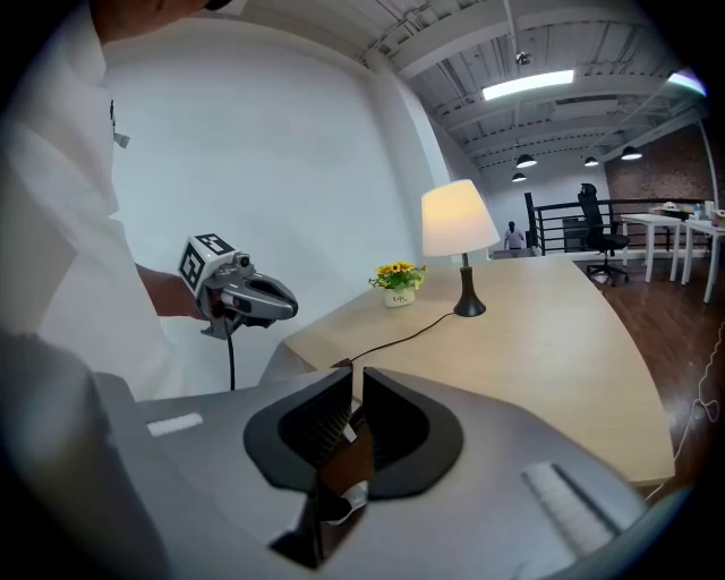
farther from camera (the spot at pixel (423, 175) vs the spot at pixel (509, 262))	The spot at pixel (423, 175).
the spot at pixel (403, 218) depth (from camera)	51.2 inches.
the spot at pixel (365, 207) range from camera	39.8 inches.
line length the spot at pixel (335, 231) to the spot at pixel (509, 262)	37.2 inches.
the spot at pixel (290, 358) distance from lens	26.4 inches.
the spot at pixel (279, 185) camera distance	25.6 inches.
